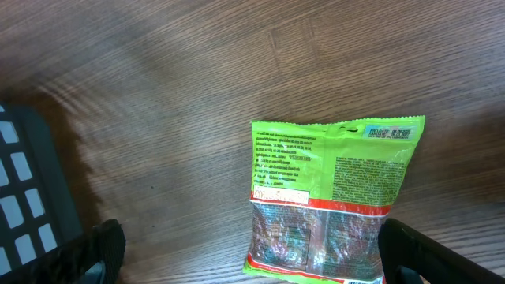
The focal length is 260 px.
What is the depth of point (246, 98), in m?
0.25
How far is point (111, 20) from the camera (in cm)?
26.0
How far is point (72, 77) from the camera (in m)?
0.27
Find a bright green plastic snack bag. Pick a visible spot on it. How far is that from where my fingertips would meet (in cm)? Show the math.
Where the fingertips would meet: pixel (250, 233), depth: about 9.5 cm
Bright green plastic snack bag: pixel (330, 166), depth: about 22.1 cm
Ahead = object depth - fingertip depth = 22.1 - 9.5 = 12.6 cm
Right of the fingertips: about 6.7 cm
Down from the fingertips: about -1.3 cm
Total distance = sqrt(ahead^2 + right^2 + down^2) = sqrt(12.6^2 + 6.7^2 + (-1.3)^2) = 14.3 cm
